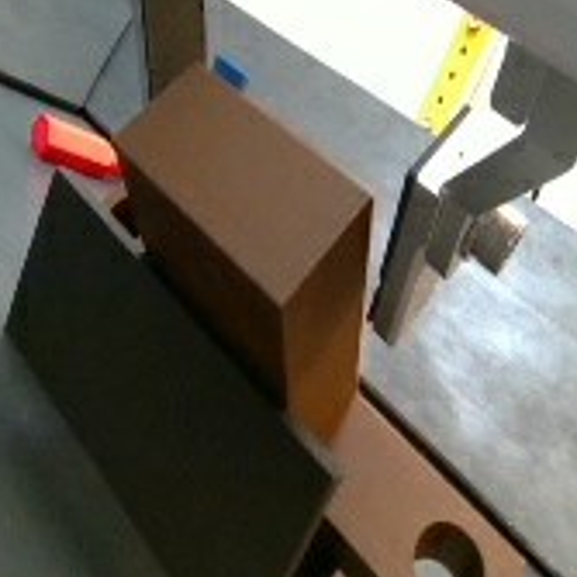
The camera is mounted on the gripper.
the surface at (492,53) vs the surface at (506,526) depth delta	194 mm
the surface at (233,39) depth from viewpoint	551 mm
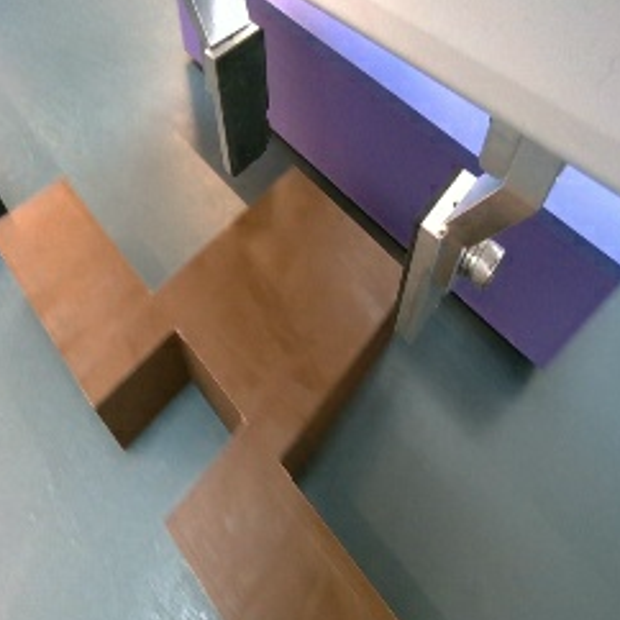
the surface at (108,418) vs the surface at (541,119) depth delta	61 mm
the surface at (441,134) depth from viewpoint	144 mm
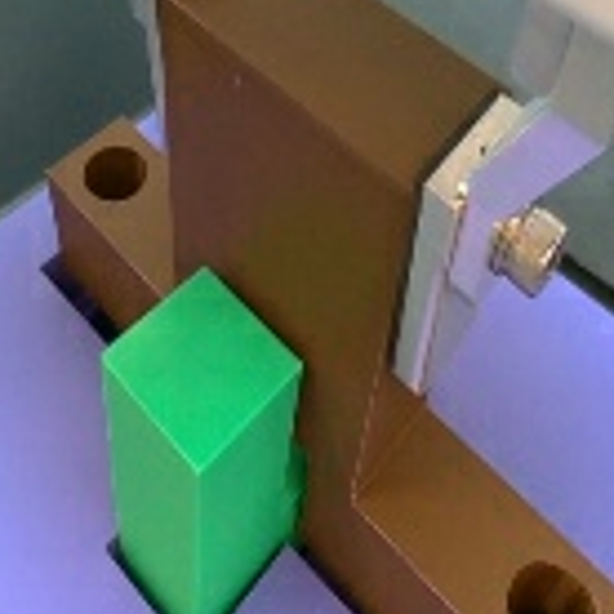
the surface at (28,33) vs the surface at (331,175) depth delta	188 mm
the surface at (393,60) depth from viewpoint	126 mm
